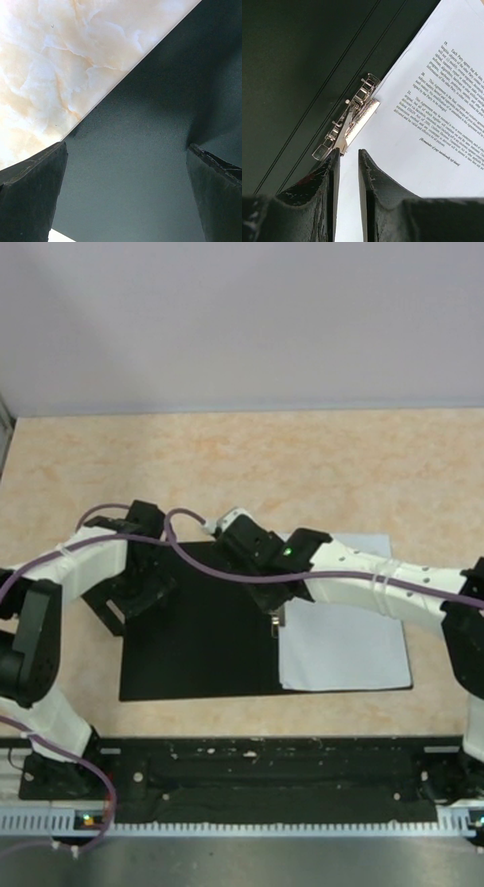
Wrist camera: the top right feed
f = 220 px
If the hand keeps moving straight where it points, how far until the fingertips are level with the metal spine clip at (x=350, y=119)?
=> 58 millimeters
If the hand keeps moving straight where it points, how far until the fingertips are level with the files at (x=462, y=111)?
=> 82 millimeters
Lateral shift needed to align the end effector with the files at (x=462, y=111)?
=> right 123 millimeters
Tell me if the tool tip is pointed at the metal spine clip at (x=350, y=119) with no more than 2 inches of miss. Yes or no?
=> yes
